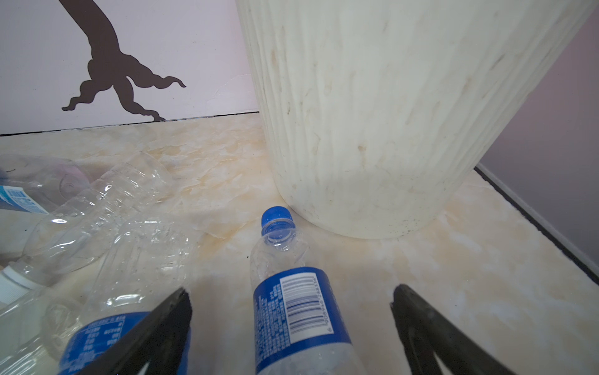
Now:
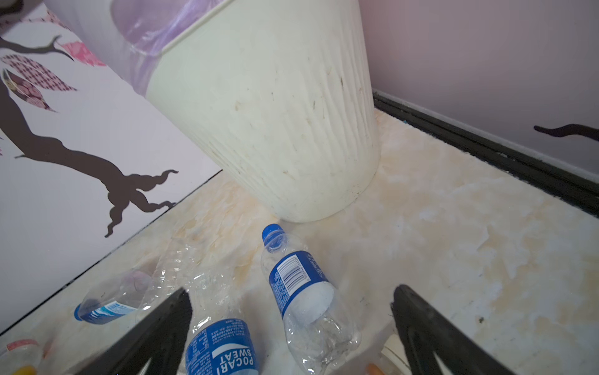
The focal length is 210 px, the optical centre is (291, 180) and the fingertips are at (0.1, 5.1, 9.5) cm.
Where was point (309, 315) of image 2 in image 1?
out of view
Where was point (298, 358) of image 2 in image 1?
out of view
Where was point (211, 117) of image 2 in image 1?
out of view
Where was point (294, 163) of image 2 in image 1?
[385, 143]
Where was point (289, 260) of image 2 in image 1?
[303, 277]
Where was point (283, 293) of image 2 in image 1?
[280, 330]
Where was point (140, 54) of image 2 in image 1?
out of view
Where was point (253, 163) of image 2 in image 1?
[327, 108]
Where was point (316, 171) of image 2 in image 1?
[399, 173]
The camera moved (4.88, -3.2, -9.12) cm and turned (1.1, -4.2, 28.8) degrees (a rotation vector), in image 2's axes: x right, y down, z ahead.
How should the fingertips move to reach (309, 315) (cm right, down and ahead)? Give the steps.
In image 1: out of view, so can't triangulate
Estimated depth ≈ 19.4 cm
Right of the camera ≈ 1.7 cm
Down from the camera ≈ 11.7 cm
Offset = (right, down, depth) - fingertips = (1.7, 11.7, 19.4) - (0.1, 5.1, 9.5) = (1.6, 6.6, 9.9) cm
Between the fingers? no
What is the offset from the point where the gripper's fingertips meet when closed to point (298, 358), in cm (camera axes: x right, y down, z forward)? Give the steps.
In image 1: out of view, so can't triangulate
Estimated depth ≈ 19.7 cm
Right of the camera ≈ 0.6 cm
Down from the camera ≈ 15.7 cm
Offset = (right, down, depth) - fingertips = (0.6, 15.7, 19.7) - (0.1, 5.1, 9.5) = (0.5, 10.6, 10.2) cm
Between the fingers? no
